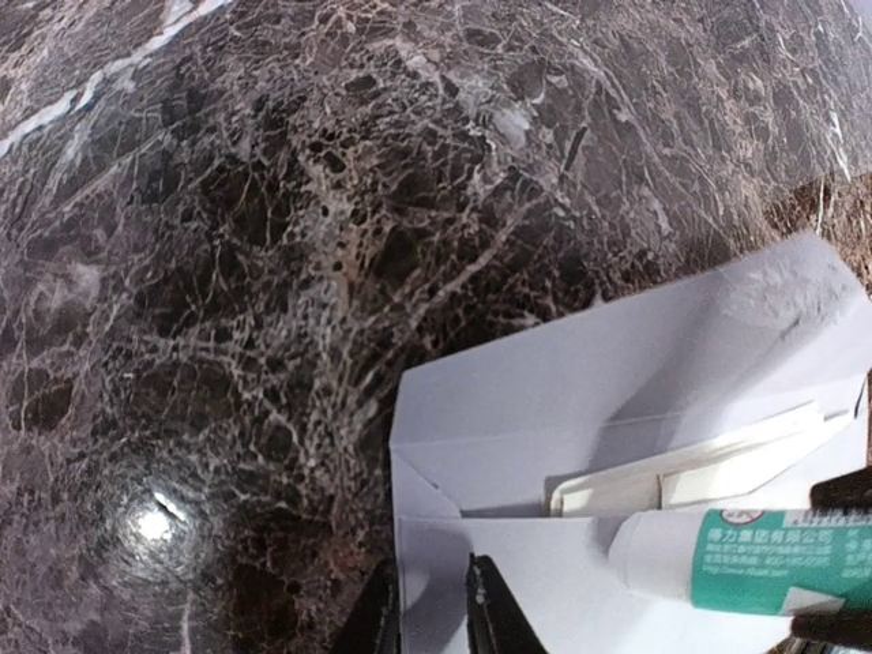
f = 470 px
Q1. Which way should the gripper move sideways to back away from the envelope at x=661, y=371, left or right, from the camera's view?
A1. Left.

Q2. When handing tools across in bottom-to-top image order, which of the envelope at x=661, y=371 or the white-and-green glue tube at x=737, y=562 passes over first?
A2. The white-and-green glue tube.

